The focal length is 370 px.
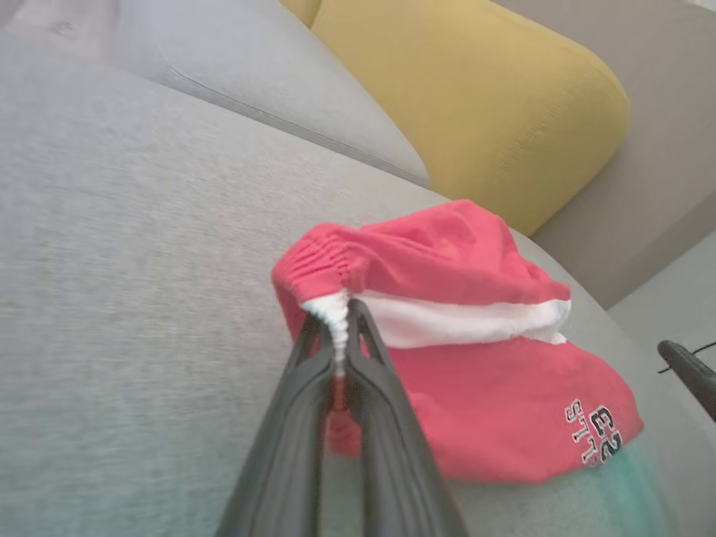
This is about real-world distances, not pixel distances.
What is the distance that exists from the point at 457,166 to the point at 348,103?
0.27m

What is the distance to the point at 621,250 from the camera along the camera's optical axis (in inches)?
32.79

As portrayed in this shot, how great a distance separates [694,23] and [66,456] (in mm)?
1206

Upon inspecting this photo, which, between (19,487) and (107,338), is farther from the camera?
(107,338)

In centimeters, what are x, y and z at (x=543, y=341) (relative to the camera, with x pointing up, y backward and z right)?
(-5.1, -25.6, 12.8)

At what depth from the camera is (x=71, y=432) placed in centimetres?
10.0

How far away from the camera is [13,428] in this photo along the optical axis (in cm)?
9.3

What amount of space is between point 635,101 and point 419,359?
100.7 centimetres

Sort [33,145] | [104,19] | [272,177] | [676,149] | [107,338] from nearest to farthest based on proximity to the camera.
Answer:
[107,338] < [33,145] < [272,177] < [676,149] < [104,19]

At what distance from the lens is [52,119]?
0.19 meters

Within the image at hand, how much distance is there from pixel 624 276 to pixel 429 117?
0.58 metres

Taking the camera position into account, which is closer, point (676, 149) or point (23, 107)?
point (23, 107)

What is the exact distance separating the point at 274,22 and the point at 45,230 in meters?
0.97

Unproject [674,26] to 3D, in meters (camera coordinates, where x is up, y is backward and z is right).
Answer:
(0.534, -0.812, 0.697)

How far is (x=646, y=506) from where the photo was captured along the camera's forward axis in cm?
26.0

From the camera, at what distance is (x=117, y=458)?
0.10m

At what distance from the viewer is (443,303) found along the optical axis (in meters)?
0.16

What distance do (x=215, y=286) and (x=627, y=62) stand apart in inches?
43.68

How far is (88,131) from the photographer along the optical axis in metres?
0.20

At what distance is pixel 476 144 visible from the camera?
0.77 m

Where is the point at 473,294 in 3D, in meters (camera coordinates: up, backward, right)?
(-0.012, -0.175, 0.055)

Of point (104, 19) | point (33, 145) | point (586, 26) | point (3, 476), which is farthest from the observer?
point (104, 19)

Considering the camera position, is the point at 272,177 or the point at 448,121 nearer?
the point at 272,177
